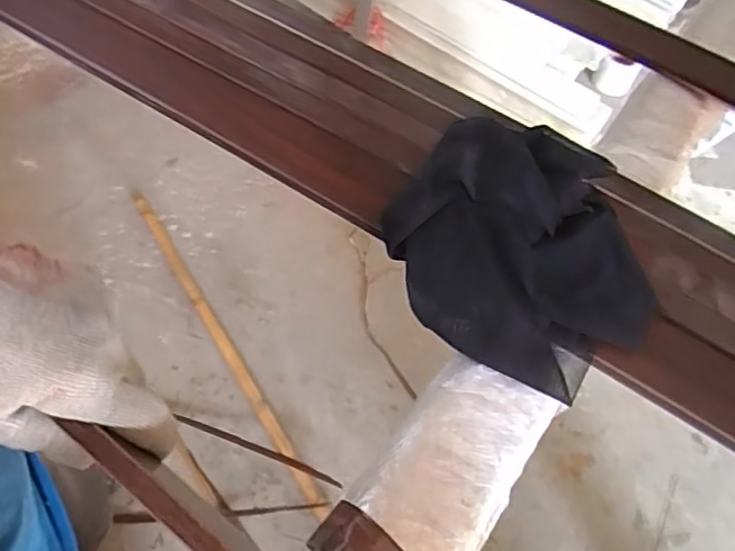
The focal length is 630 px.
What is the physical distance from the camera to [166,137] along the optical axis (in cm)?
163.1

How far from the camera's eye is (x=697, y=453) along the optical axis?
1.28 m

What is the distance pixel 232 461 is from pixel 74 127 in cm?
98.7

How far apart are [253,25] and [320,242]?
1020 mm

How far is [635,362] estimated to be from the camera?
0.34m

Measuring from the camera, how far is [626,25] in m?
0.53

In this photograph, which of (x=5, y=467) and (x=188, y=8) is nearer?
(x=5, y=467)

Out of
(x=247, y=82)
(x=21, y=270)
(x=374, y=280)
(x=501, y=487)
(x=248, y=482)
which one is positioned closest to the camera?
(x=21, y=270)

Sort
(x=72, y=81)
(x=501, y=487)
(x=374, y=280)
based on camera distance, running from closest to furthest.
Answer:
(x=501, y=487) < (x=374, y=280) < (x=72, y=81)

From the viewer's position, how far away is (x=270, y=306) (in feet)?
4.61

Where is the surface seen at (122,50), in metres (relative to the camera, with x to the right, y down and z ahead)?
(-0.175, -0.161, 0.451)

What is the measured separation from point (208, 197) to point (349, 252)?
385 mm

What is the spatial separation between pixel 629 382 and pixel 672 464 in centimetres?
112.3

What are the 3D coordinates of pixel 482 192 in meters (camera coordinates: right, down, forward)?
(0.061, -0.044, 0.334)

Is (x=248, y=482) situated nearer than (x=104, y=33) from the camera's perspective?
No

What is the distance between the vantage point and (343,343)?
4.749ft

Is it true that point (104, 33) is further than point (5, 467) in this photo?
Yes

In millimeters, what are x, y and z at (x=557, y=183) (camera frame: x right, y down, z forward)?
(107, -52, 355)

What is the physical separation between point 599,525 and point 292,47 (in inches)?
45.42

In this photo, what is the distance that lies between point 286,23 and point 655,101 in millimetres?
293

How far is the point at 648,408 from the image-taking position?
121.4cm

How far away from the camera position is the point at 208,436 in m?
1.25

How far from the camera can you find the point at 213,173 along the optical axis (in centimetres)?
160.1
